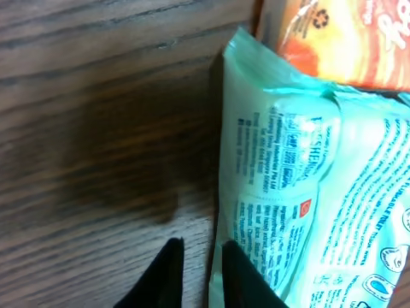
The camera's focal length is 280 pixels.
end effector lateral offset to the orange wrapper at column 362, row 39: Right: 4.6 cm.
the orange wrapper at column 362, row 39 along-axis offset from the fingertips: 1.7 cm.
